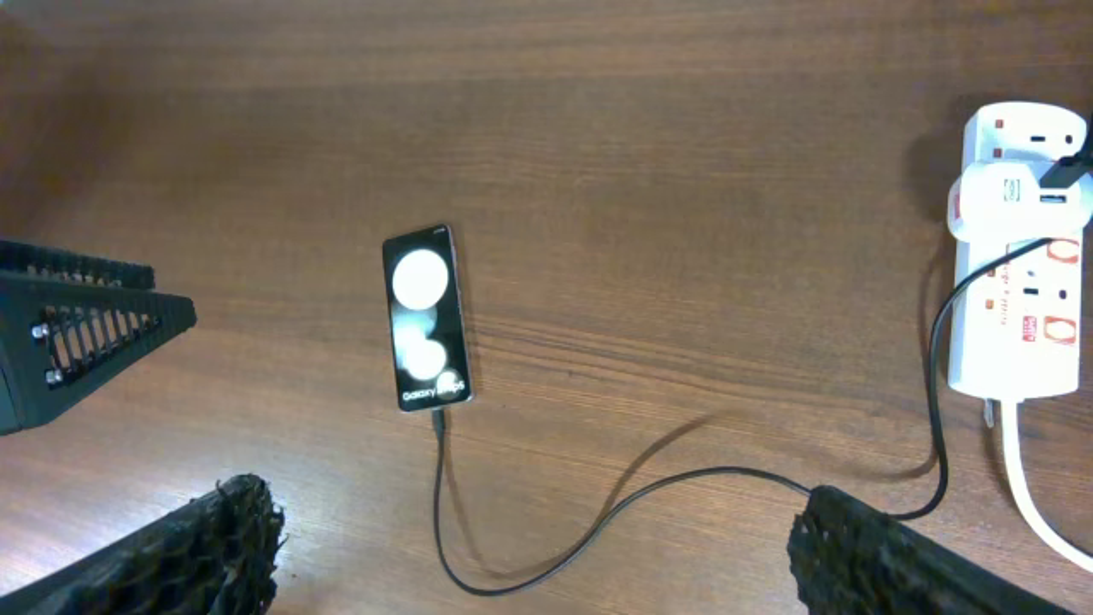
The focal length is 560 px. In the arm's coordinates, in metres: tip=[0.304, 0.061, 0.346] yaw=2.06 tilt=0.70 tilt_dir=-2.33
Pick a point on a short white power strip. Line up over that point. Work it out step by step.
Short white power strip: at (1025, 263)
Spot straight below the gripper: (663, 451)
Error right in the picture ≈ 0.244 m
Error up in the picture ≈ 0.124 m
Picture right, in the arm's axes = (cos(yaw), sin(yaw)) = (cos(2.06), sin(2.06)) = (-0.470, 0.883)
Picture up, in the arm's axes = (-sin(yaw), cos(yaw)) = (-0.883, -0.470)
Move = error right × picture right + error up × picture up = 0.244 × (-0.470, 0.883) + 0.124 × (-0.883, -0.470) = (-0.224, 0.157) m
Goal = tip + move = (0.304, 0.061) + (-0.224, 0.157) = (0.080, 0.218) m
Distance to move = √((-0.224)² + 0.157²) = 0.274 m
Lined up before the move (within 0.02 m)? 0.274 ≥ 0.02, so no
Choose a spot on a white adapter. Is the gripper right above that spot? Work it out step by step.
White adapter: at (1008, 193)
Spot straight below the gripper: (663, 451)
Error right in the picture ≈ 0.226 m
Error up in the picture ≈ 0.162 m
Picture right, in the arm's axes = (cos(yaw), sin(yaw)) = (cos(2.06), sin(2.06)) = (-0.470, 0.883)
Picture up, in the arm's axes = (-sin(yaw), cos(yaw)) = (-0.883, -0.470)
Move = error right × picture right + error up × picture up = 0.226 × (-0.470, 0.883) + 0.162 × (-0.883, -0.470) = (-0.249, 0.123) m
Goal = tip + move = (0.304, 0.061) + (-0.249, 0.123) = (0.055, 0.184) m
Distance to move = √((-0.249)² + 0.123²) = 0.278 m
Lined up (within 0.02 m)? 0.278 ≥ 0.02, so no
